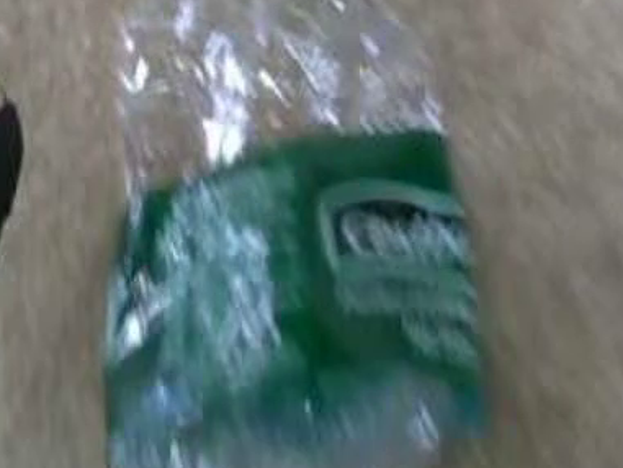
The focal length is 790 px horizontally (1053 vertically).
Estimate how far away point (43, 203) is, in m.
0.231
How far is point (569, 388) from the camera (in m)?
0.192
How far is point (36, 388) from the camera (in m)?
0.213
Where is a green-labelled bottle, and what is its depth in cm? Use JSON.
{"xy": [298, 254], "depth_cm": 18.6}
